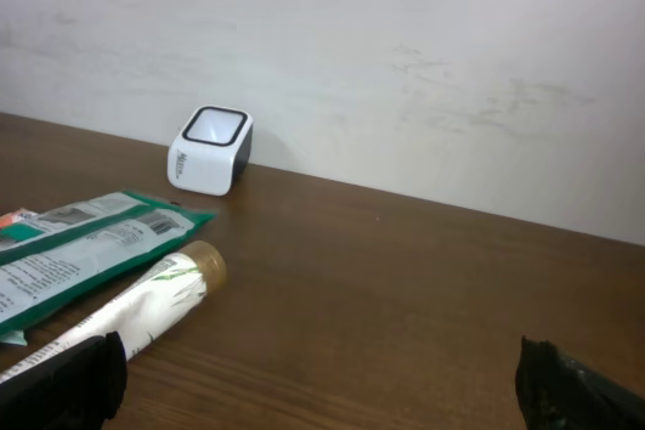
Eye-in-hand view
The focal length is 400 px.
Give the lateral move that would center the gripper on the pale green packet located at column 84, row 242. Left 186 mm.
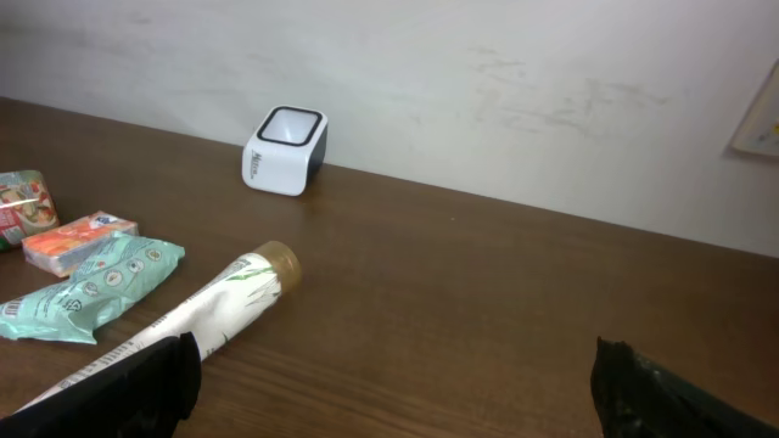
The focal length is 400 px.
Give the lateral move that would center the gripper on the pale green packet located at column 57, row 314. Left 200 mm.
